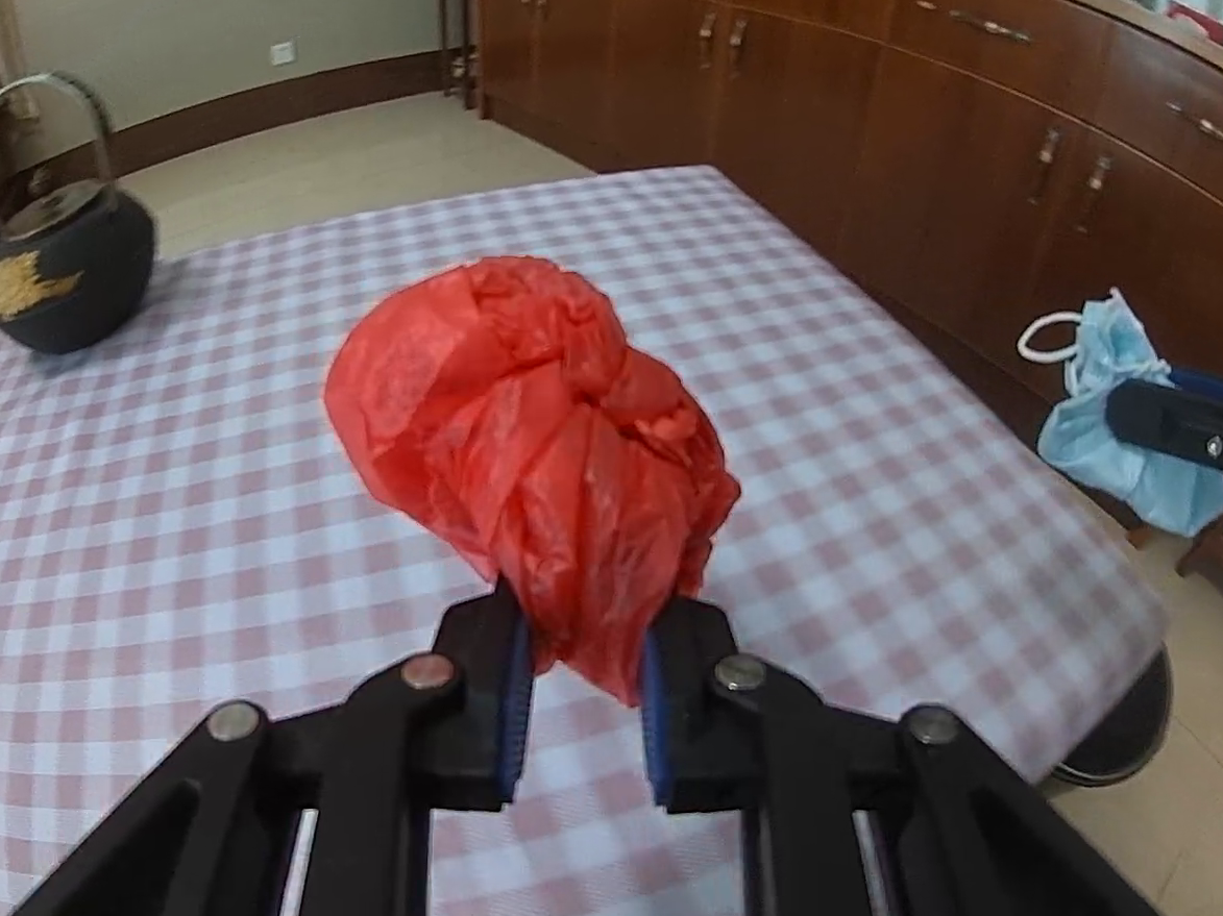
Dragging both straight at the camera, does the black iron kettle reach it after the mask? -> yes
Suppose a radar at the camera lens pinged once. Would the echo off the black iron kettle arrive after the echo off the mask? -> yes
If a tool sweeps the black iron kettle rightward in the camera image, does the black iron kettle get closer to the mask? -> yes
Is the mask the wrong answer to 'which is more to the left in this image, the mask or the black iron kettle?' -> yes
